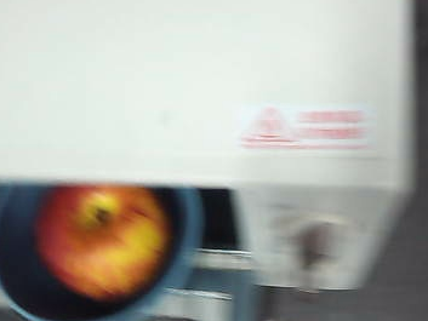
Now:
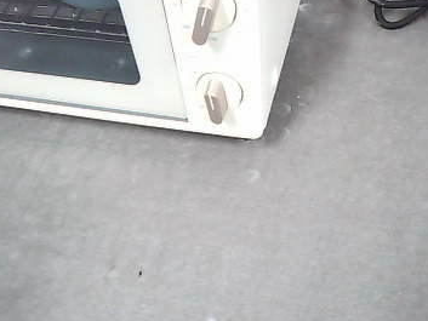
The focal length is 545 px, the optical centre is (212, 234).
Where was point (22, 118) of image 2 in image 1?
hidden
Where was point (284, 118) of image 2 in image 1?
hidden
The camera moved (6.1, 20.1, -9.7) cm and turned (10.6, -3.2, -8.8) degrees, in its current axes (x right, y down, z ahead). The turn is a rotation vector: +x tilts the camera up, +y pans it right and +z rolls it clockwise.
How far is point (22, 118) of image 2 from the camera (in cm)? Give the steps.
In image 1: hidden, so can't triangulate
Depth ≈ 53.8 cm
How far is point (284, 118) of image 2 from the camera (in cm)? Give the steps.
In image 1: hidden, so can't triangulate
Depth ≈ 50.6 cm
